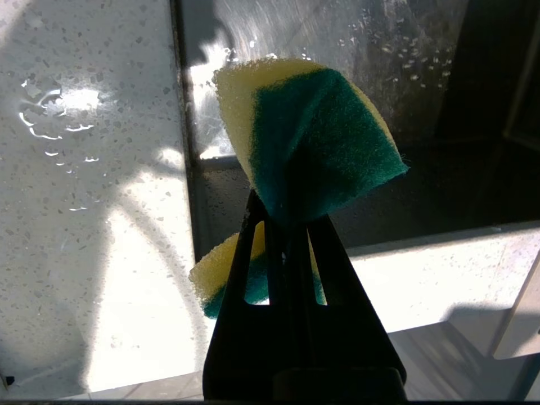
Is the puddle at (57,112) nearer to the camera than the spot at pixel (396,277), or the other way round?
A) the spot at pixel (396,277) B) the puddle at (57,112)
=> B
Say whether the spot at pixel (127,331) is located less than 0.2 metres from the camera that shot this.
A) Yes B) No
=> B
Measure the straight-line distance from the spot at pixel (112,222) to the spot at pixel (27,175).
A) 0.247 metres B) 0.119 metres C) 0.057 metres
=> C
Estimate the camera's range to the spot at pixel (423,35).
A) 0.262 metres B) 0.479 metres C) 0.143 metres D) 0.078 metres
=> B
